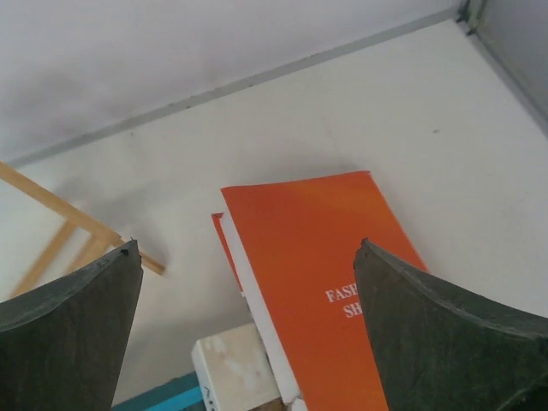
Tell me the distance from the viewpoint to the orange book at [314, 257]. Reply in plain English.

I'd estimate 32.5 cm.

How far does the camera sit from pixel [42, 158]? Reply in plain English.

Looks like 54.3 cm.

Tell me the distance from the camera to pixel [429, 104]. Reply in plain English.

Depth: 47.9 cm.

From the viewpoint of this shot, is pixel [205, 195] under 34 cm away?

No

What's the z-distance of pixel [274, 88] from the camera? Reply in plain English.

Close to 53.2 cm.

Depth to pixel [538, 112], please. Reply in plain English.

45.0 cm, roughly.

Find the distance between pixel [345, 101] and the camera. Reply in plain English.

That's 50.2 cm.

